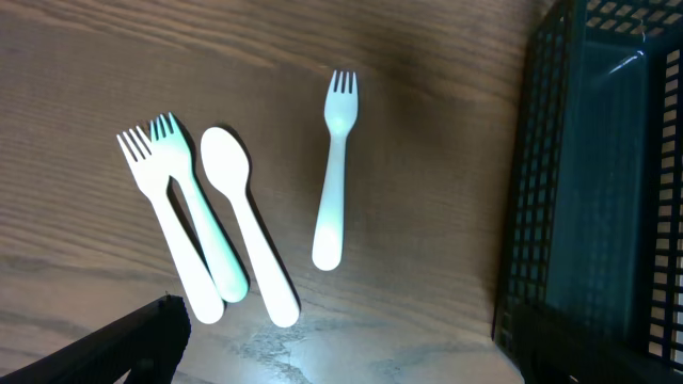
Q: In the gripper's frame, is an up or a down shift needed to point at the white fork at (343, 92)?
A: Up.
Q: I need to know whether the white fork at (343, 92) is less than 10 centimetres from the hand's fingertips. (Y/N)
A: N.
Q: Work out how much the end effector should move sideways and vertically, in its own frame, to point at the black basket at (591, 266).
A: 19.3 centimetres to the right; 9.6 centimetres down.
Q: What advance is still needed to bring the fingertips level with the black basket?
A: Approx. 14.4 centimetres.
